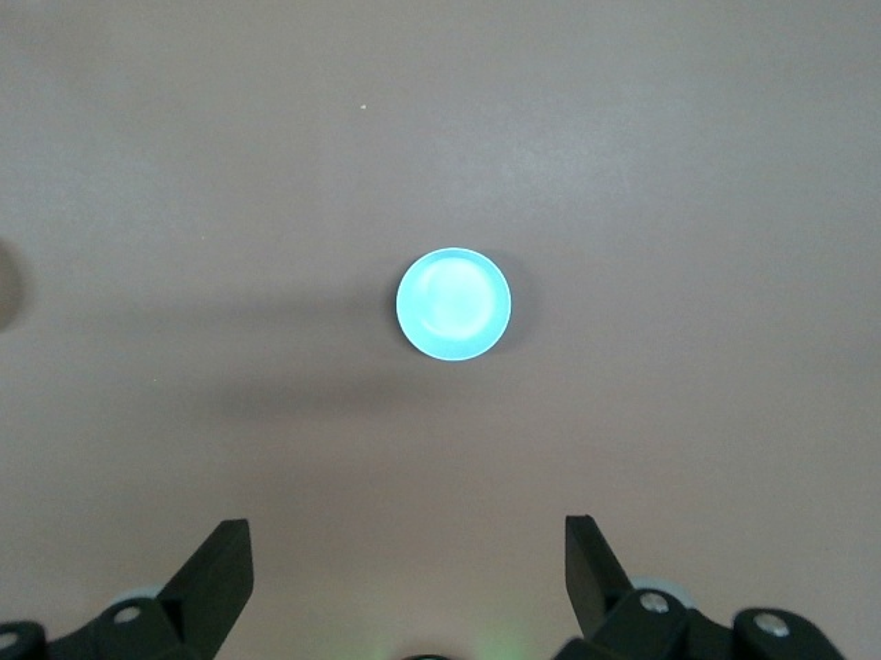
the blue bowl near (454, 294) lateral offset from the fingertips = 2.7cm right
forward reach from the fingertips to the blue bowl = 44.2cm
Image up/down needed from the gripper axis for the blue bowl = Up
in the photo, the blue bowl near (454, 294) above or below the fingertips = Above
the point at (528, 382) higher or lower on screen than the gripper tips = Higher
